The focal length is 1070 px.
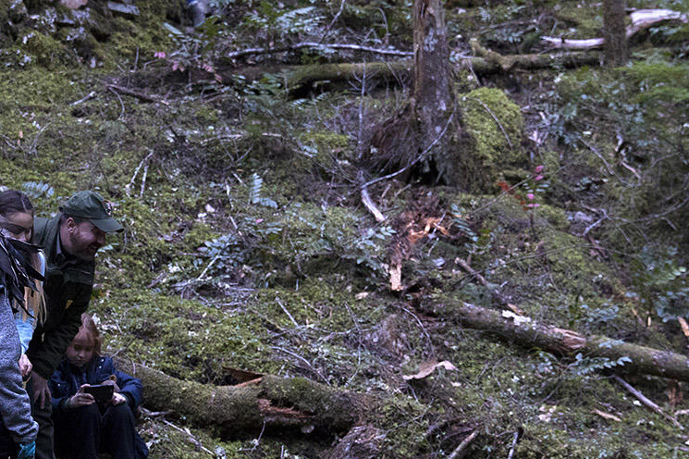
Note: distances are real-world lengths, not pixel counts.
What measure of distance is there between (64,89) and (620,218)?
5633 mm

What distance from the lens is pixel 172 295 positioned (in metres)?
8.19

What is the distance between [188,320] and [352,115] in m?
4.20

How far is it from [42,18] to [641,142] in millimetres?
6524

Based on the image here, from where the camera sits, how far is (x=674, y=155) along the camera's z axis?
11196 millimetres

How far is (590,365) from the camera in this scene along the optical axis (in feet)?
27.3

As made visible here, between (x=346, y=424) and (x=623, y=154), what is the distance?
19.7 ft

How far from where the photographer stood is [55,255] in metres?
5.39

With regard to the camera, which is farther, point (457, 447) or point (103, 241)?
point (457, 447)

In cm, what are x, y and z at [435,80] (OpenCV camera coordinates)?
(84, -140, 1040)

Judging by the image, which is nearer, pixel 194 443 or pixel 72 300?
pixel 72 300

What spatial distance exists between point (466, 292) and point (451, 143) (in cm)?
199

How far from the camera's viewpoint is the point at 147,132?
33.4 ft

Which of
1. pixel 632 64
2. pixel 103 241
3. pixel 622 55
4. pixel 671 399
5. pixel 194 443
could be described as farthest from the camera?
pixel 622 55

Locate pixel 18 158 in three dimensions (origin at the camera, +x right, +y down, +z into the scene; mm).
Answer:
(-2889, -632, 9301)

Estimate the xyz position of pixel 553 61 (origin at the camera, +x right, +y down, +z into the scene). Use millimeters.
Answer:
(2416, -1960, 13039)

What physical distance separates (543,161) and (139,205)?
4287 millimetres

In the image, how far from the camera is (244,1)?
43.2 feet

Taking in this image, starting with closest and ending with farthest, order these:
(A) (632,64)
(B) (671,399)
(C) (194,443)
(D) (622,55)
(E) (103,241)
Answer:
1. (E) (103,241)
2. (C) (194,443)
3. (B) (671,399)
4. (A) (632,64)
5. (D) (622,55)

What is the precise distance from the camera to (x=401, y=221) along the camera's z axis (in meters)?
9.71

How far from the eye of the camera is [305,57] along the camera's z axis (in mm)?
12081

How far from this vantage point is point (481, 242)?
967 cm

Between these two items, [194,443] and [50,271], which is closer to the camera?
[50,271]
